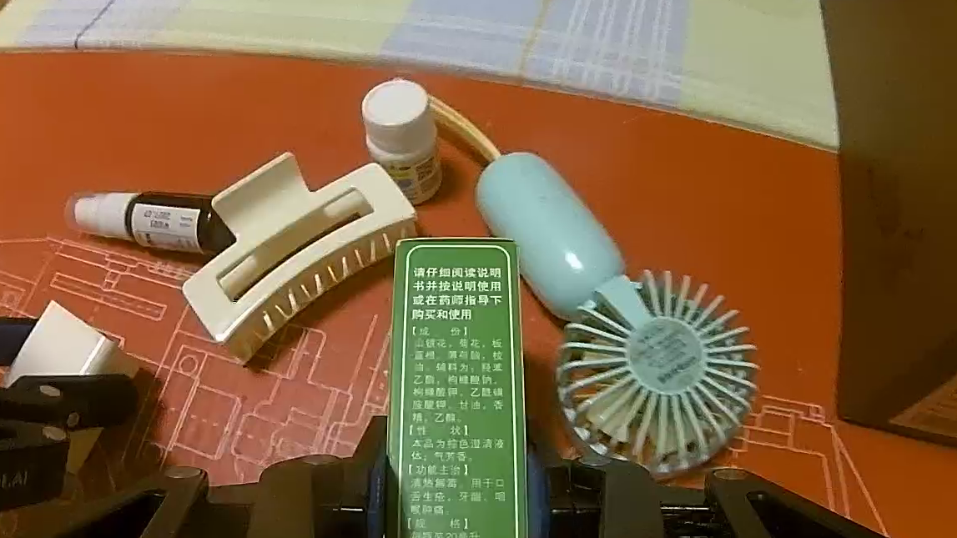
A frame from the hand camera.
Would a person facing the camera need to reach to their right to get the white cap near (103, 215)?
Yes.

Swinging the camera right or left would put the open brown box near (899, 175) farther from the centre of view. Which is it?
Left.

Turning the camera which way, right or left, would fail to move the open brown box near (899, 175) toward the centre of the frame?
Left.

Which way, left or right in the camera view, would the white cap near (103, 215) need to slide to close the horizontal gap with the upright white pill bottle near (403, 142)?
Right.

